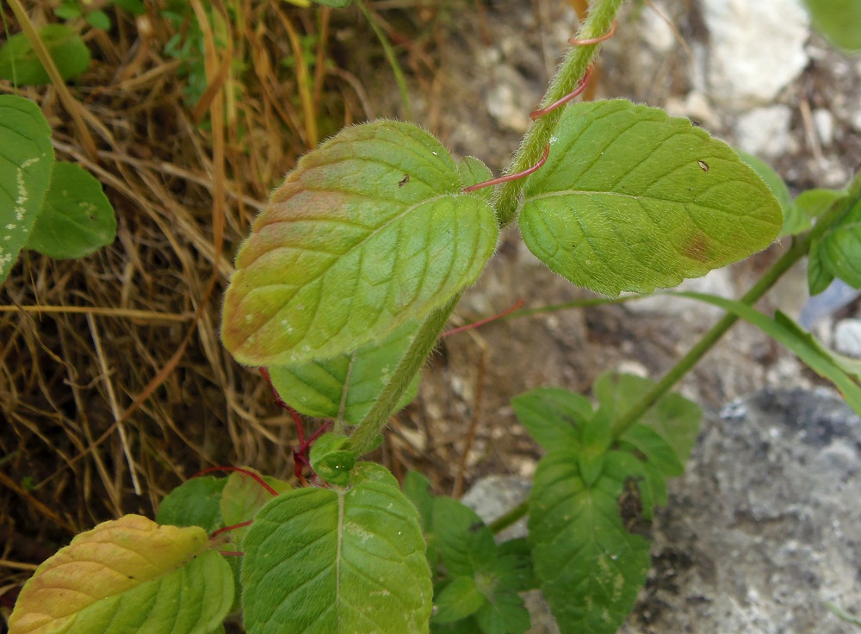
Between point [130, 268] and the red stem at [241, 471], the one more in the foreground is the red stem at [241, 471].
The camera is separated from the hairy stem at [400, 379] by 6.4 in.
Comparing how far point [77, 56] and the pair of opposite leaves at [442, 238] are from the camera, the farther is point [77, 56].
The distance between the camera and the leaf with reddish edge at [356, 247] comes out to 5.6 in.
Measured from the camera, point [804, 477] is 9.1 in away.
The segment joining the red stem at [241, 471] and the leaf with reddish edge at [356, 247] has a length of 2.3 in.
